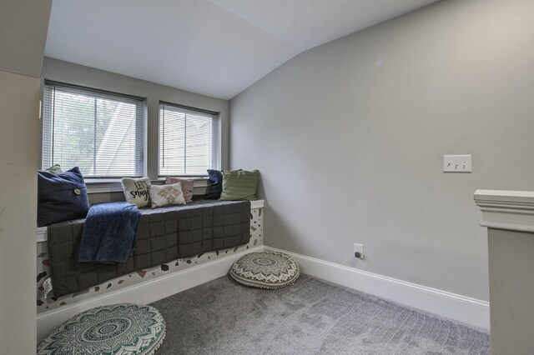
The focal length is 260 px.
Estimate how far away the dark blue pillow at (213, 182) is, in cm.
312.3
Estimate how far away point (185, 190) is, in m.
2.811
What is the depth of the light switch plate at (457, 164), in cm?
181.2
